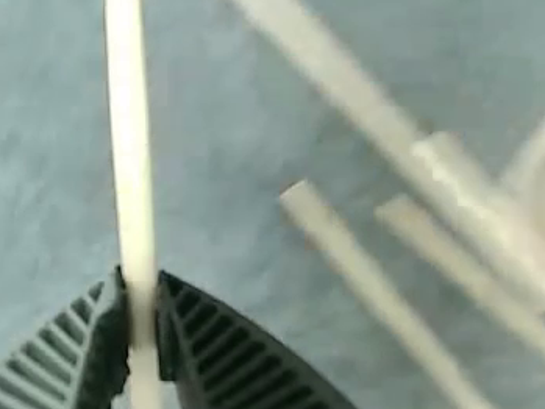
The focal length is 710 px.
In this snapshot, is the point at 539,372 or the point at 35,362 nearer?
the point at 35,362

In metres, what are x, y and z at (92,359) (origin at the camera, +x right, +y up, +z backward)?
(-0.026, -0.023, -0.103)

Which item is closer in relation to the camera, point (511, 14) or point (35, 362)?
point (35, 362)

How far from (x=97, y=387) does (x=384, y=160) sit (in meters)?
0.133

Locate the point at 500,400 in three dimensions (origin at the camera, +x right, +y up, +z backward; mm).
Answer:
(72, -62, -237)

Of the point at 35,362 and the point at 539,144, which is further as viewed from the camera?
the point at 539,144

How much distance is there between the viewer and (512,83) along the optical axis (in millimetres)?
218

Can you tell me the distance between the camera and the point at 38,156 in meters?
0.191

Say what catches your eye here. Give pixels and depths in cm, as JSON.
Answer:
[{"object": "clamped chopstick", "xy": [127, 142], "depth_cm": 11.8}]

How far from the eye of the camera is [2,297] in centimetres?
19.5

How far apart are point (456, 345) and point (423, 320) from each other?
0.014m

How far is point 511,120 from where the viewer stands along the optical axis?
22.1cm

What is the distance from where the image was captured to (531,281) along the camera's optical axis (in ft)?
0.780

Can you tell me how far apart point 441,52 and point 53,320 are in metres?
0.146

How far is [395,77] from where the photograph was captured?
8.28 inches

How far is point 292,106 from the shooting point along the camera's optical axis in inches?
8.07

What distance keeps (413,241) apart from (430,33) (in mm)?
61

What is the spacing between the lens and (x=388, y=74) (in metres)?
0.210
